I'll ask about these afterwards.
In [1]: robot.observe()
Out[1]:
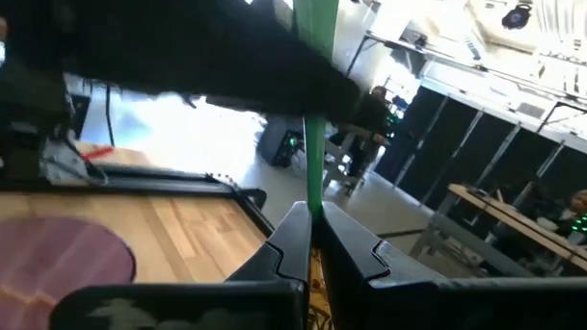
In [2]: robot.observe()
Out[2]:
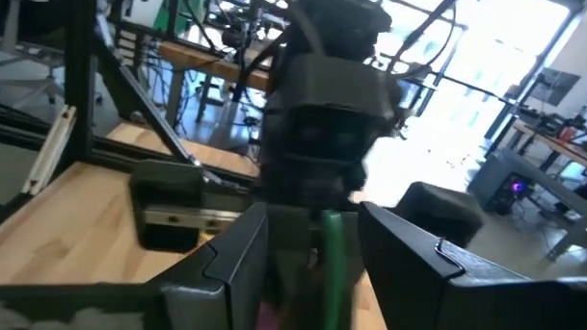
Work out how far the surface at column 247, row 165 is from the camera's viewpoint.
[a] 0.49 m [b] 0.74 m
b
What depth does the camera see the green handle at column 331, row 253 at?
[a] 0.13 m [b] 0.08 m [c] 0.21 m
a
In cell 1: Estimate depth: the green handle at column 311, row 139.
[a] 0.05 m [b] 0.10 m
b
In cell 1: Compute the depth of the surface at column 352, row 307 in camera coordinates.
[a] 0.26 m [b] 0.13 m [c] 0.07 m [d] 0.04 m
c
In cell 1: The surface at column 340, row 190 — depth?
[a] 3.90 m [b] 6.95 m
a
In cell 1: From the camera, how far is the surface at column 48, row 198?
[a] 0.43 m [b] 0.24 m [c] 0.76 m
a
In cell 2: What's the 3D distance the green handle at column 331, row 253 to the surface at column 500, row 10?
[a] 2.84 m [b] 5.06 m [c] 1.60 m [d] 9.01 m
b
